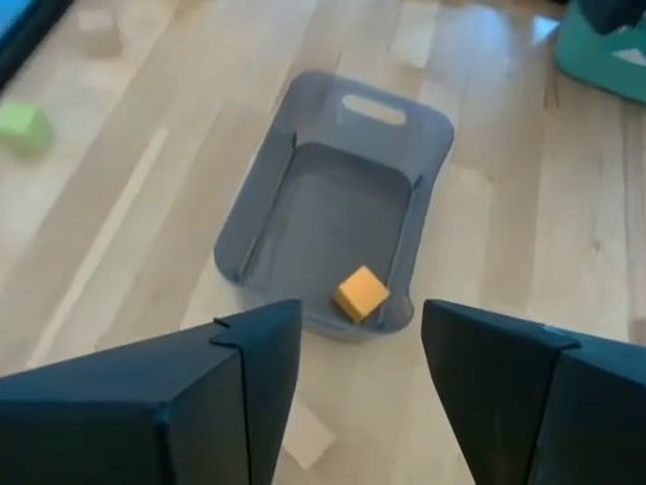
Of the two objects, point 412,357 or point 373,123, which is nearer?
point 412,357

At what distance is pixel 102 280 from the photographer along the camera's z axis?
0.351 m

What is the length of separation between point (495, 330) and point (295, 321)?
42mm

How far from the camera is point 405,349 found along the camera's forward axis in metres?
0.359

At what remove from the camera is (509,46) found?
1.740 feet

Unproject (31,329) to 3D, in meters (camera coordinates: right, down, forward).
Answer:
(-0.221, 0.066, 0.328)

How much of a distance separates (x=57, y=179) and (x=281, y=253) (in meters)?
0.210

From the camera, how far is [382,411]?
0.336 metres

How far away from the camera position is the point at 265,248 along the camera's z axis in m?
0.381

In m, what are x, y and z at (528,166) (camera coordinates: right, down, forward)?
(0.216, -0.080, 0.457)

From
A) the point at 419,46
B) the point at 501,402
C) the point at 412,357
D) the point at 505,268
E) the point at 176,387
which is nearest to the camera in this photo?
the point at 176,387

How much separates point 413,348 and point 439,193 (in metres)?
0.157

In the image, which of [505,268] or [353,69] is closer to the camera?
[505,268]

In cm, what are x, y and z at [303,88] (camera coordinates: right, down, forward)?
(-1.7, -13.4, 38.0)

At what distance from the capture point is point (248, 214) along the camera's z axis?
15.48 inches

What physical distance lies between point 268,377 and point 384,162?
14.95 inches

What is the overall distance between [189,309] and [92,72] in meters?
0.271

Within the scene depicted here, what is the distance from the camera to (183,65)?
45.6 centimetres

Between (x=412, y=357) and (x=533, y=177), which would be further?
(x=533, y=177)

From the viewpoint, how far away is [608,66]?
0.484 meters

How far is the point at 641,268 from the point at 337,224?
30.3 centimetres

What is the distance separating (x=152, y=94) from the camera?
0.435m

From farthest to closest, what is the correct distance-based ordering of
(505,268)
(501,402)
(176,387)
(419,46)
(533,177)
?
1. (419,46)
2. (533,177)
3. (505,268)
4. (501,402)
5. (176,387)
